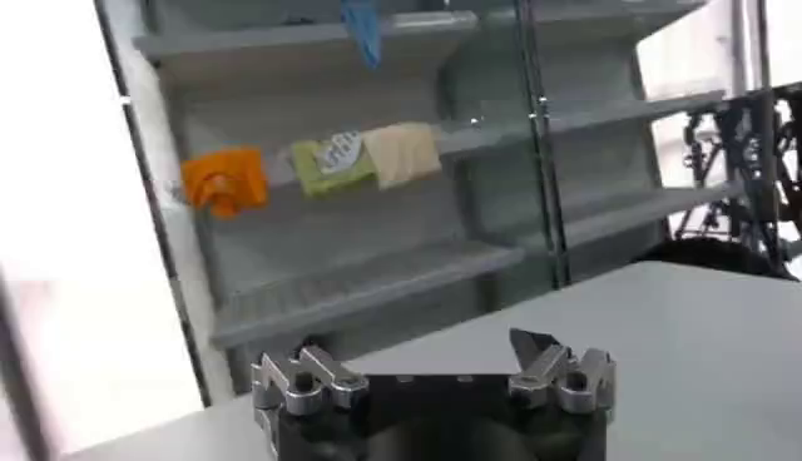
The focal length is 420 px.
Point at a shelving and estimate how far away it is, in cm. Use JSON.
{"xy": [291, 306], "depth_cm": 111.7}
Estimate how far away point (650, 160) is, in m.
1.687
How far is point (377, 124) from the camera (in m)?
1.502
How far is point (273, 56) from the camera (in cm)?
112.7
